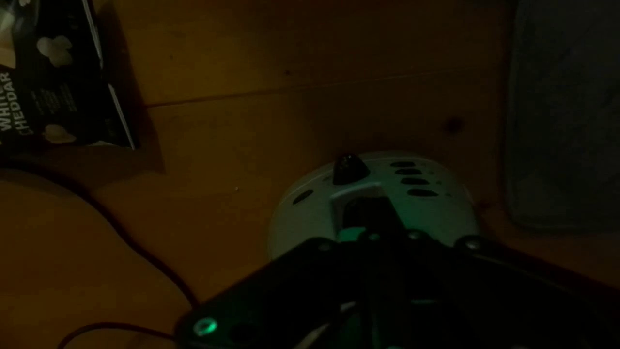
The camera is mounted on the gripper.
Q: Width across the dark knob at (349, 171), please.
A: 0.9 inches
